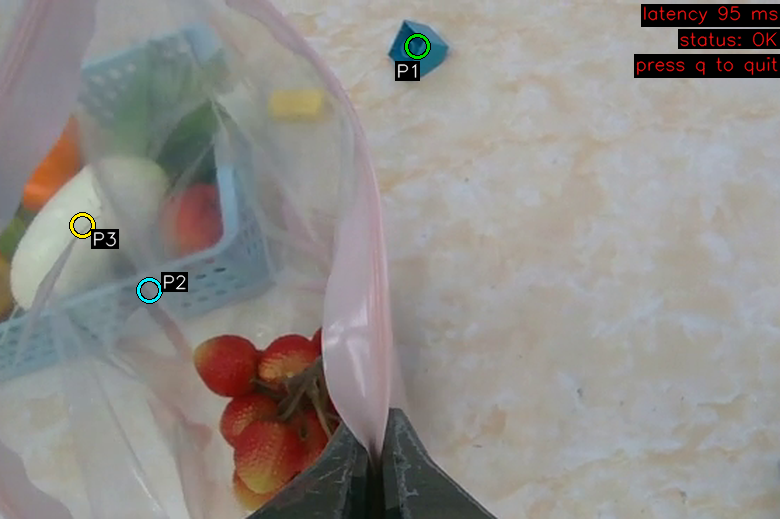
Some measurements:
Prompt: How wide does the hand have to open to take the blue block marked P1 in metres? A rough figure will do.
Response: 0.04 m

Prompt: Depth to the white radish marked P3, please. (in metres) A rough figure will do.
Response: 0.39 m

